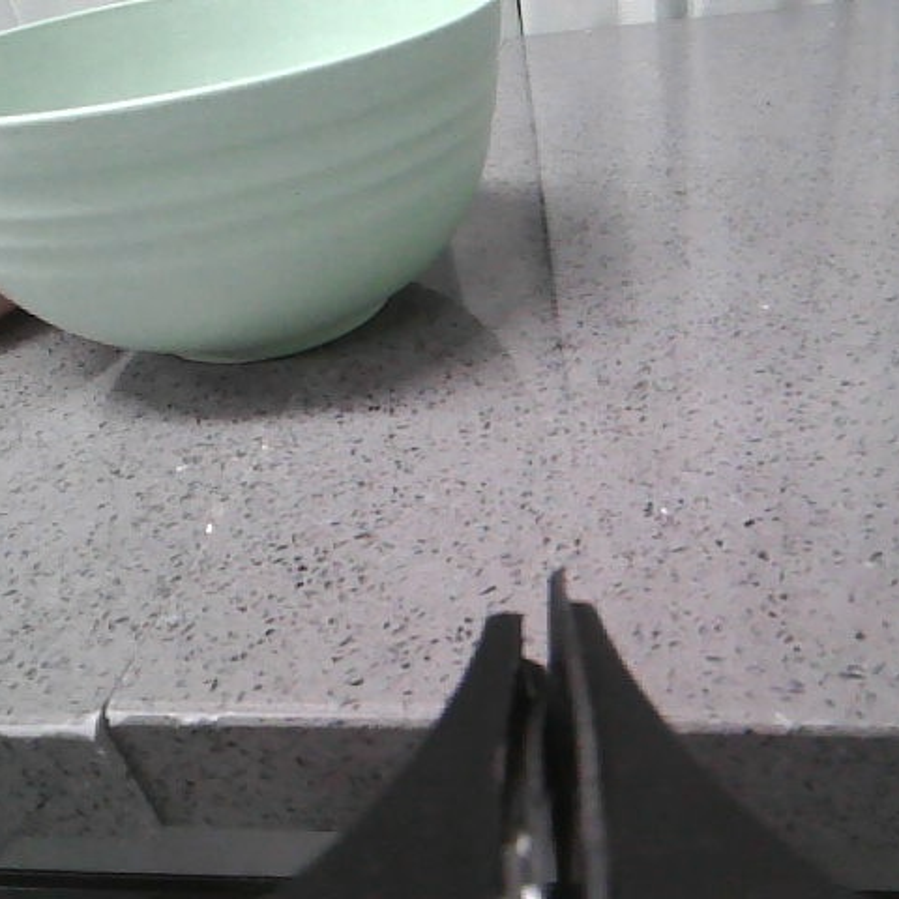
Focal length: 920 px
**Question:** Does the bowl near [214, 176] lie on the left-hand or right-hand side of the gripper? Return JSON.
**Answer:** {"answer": "left"}

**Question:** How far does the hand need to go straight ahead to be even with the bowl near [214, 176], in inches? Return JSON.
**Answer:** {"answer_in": 5.3}

